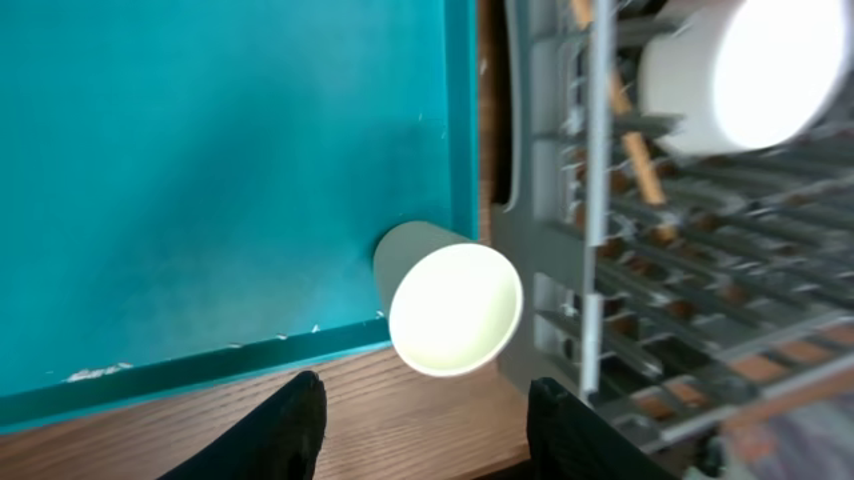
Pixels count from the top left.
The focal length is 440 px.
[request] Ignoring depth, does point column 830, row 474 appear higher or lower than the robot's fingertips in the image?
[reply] Lower
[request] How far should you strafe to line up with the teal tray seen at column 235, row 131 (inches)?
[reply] Left by 4.3 in
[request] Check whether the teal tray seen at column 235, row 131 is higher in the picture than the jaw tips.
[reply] Yes
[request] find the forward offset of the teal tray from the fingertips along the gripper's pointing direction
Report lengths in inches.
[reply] 7.0 in
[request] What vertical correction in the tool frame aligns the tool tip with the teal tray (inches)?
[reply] Up by 0.8 in
